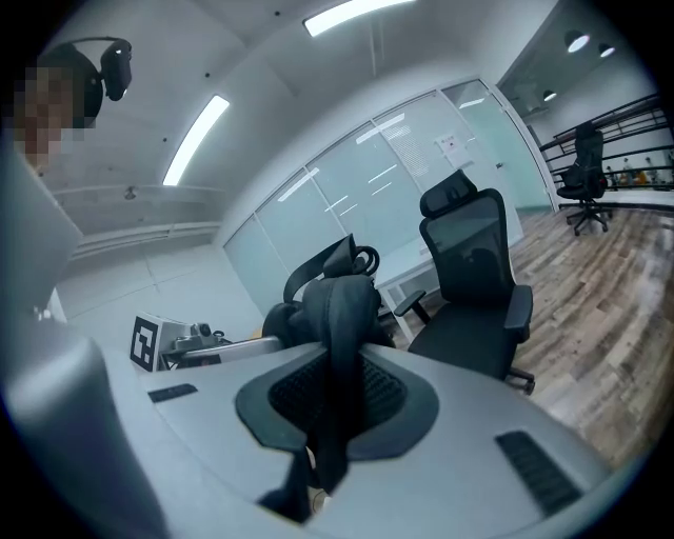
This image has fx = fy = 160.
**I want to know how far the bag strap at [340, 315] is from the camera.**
0.1 meters

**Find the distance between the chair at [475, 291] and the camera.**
0.7 meters

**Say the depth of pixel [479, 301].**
0.7 meters

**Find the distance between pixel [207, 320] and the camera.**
2.0 meters

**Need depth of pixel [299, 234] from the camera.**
2.2 meters

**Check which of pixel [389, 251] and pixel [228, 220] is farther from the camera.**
pixel [228, 220]

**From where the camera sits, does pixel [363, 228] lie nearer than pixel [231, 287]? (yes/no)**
yes

